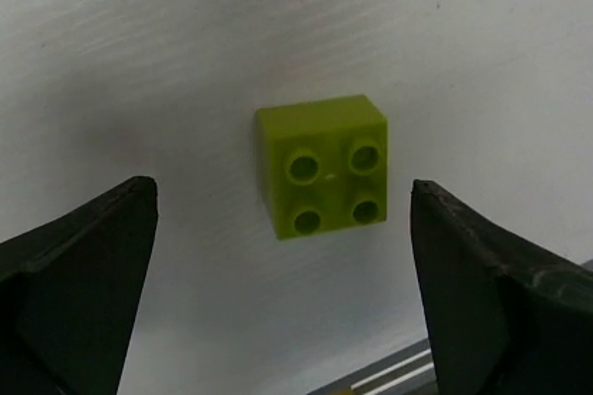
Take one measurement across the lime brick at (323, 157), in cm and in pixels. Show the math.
Physical size ≈ 3.5 cm
Opposite edges: (316, 102), (334, 229)
Size in pixels = √((334 - 316)² + (229 - 102)²) = 128 px
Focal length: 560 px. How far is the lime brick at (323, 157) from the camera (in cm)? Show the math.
Depth = focal length · physical size / size in pixels = 560 · 3.5 / 128 = 15.3 cm
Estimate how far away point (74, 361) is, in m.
0.098
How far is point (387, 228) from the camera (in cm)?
18.2
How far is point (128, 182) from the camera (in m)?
0.141
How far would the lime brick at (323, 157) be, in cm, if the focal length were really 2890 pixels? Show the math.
Depth = focal length · physical size / size in pixels = 2890 · 3.5 / 128 = 79.0 cm
